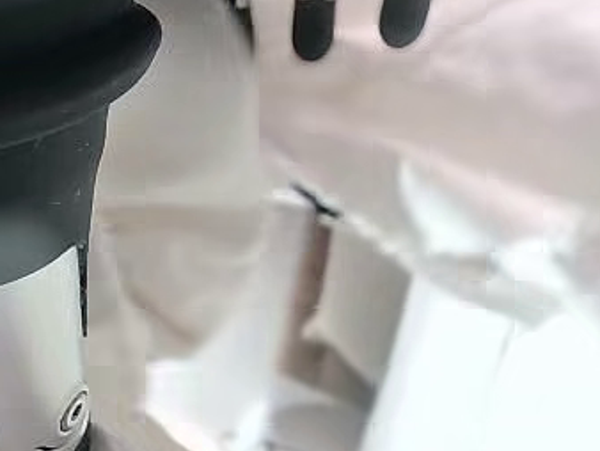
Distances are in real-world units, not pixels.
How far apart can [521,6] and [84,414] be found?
164 millimetres

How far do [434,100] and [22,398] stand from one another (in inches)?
5.50

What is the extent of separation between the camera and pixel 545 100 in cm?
17.2

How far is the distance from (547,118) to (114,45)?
5.81 inches

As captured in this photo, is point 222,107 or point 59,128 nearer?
point 59,128

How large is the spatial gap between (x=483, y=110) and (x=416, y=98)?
0.064 feet

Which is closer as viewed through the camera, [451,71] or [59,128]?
[59,128]

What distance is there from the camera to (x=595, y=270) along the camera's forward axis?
0.17 meters

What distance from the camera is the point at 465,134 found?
6.81 inches

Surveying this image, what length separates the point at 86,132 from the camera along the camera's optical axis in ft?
0.20

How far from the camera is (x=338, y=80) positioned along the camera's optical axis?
17.0cm

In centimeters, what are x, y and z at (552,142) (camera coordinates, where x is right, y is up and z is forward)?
(7.2, 2.4, 17.1)

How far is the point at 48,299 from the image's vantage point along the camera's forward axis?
0.230 feet

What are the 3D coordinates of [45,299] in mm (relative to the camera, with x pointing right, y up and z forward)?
(-33, -9, 70)

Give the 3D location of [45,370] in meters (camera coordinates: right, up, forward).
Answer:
(-0.035, -0.020, 0.076)

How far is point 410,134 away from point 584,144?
4.7cm

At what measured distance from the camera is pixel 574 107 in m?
0.17

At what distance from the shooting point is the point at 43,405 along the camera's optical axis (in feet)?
0.26

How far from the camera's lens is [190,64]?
0.14m

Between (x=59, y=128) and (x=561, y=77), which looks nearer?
(x=59, y=128)
